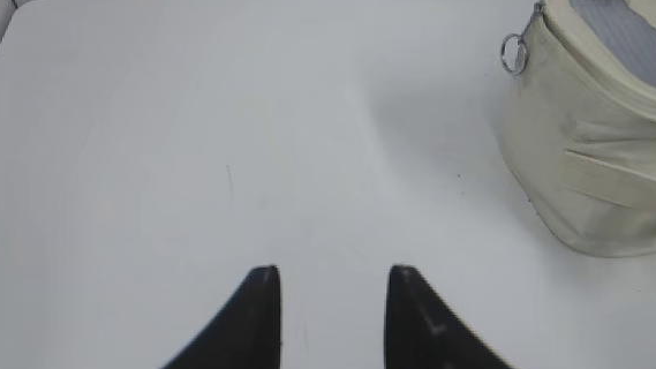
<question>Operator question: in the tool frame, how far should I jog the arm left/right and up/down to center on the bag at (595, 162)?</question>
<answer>16.1 cm to the right / 5.1 cm down</answer>
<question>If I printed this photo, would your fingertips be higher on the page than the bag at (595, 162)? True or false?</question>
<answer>false</answer>
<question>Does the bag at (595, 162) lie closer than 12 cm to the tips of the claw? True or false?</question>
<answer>false</answer>
